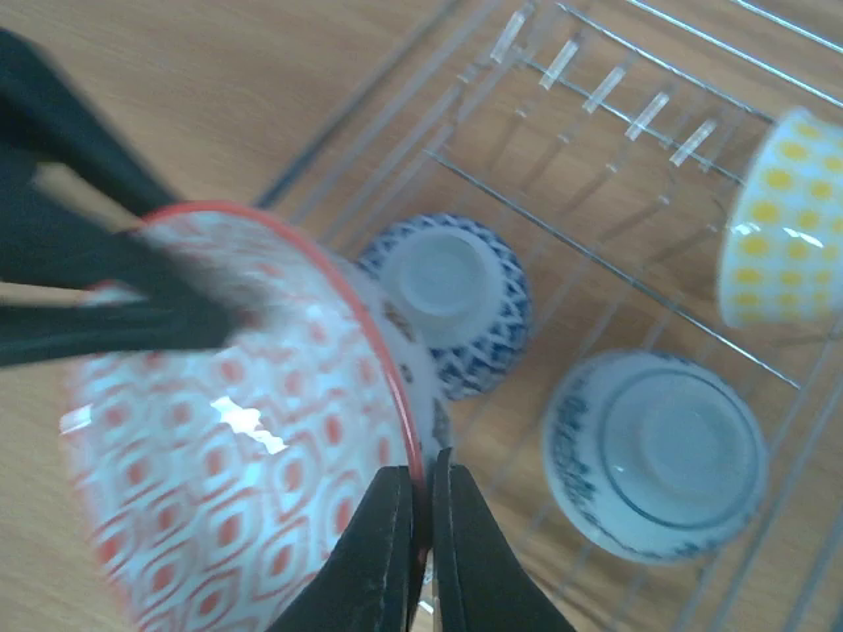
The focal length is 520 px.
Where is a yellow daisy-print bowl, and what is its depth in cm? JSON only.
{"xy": [783, 244], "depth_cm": 24.5}
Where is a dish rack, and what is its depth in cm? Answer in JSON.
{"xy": [522, 119], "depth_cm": 39.9}
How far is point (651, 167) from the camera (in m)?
0.383
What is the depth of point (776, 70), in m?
0.405
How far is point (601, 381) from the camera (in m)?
0.275
